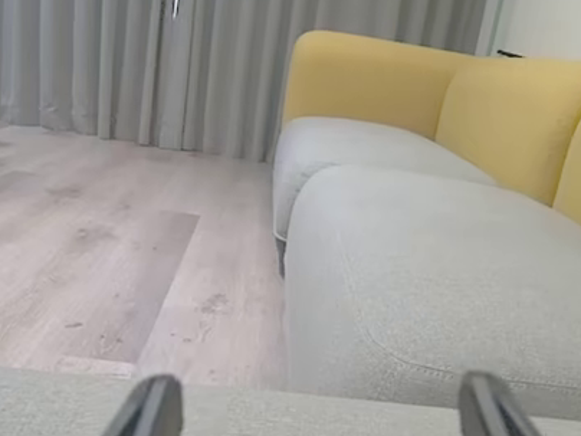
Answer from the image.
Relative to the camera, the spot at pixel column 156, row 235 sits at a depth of 83in.
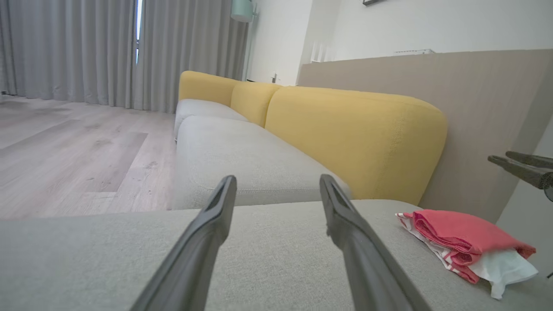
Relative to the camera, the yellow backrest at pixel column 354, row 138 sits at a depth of 32in.
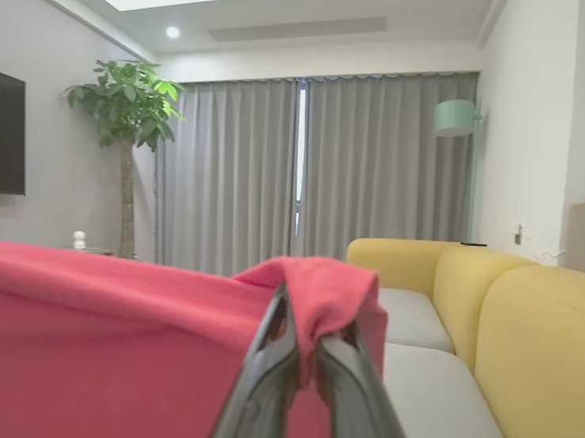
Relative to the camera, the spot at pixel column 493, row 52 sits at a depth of 110in.
